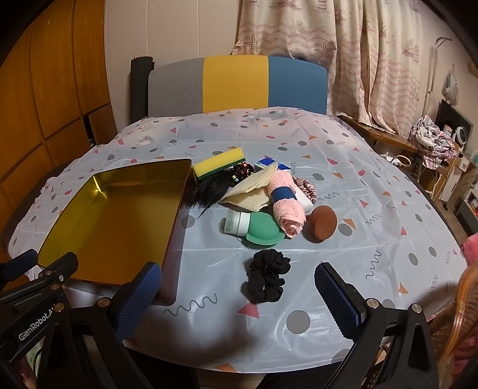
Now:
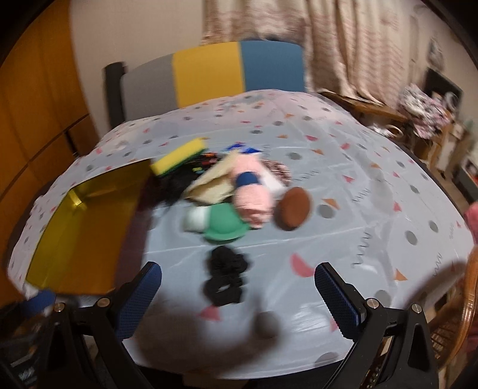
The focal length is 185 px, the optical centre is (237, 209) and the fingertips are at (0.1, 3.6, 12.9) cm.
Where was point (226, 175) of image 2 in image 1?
[265, 187]
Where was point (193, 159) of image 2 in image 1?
[230, 167]
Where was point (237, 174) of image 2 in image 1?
[275, 187]
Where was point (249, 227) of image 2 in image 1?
[285, 236]
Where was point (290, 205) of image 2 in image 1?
[319, 221]
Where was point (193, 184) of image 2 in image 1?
[233, 191]
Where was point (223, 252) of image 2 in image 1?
[269, 255]
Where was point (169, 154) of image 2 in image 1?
[208, 158]
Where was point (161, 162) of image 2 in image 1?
[200, 164]
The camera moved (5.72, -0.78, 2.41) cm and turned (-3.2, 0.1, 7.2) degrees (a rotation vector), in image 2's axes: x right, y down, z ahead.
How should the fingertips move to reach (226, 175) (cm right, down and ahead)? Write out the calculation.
Match in image 1: (265, 187)
Lens distortion: small
Without the rotation = (265, 187) rotated by (3.2, -0.1, -7.2) degrees = (261, 173)
Shift in x = 261 - 226 = 35 px
Pixels from centre = 261 - 237 = 24 px
Depth = (focal length * move right - pixels from centre * move ahead) / shift = (185 * 5.72 - 24 * 2.41) / 35 = (1058.2 - 57.84) / 35 = 1000.36 / 35 = 28.6 cm
Right of the camera = (x - centre x) * depth / focal length = (226 - 237) * 28.6 / 185 = -1.7 cm
Down from the camera = (y - centre y) * depth / focal length = (175 - 209) * 28.6 / 185 = -5.3 cm
Offset = (right, down, depth) - fingertips = (-1.7, -5.3, 28.6) - (0.1, 3.6, 12.9) = (-1.8, -8.9, 15.7) cm
Between the fingers? no
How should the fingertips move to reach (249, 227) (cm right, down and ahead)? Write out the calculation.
Match in image 1: (285, 236)
Lens distortion: small
Without the rotation = (285, 236) rotated by (3.2, -0.1, -7.2) degrees = (287, 219)
Shift in x = 287 - 249 = 38 px
Pixels from centre = 287 - 237 = 50 px
Depth = (focal length * move right - pixels from centre * move ahead) / shift = (185 * 5.72 - 50 * 2.41) / 38 = (1058.2 - 120.5) / 38 = 937.7 / 38 = 24.7 cm
Right of the camera = (x - centre x) * depth / focal length = (249 - 237) * 24.7 / 185 = 1.6 cm
Down from the camera = (y - centre y) * depth / focal length = (227 - 209) * 24.7 / 185 = 2.4 cm
Offset = (right, down, depth) - fingertips = (1.6, 2.4, 24.7) - (0.1, 3.6, 12.9) = (1.5, -1.2, 11.8) cm
Between the fingers? no
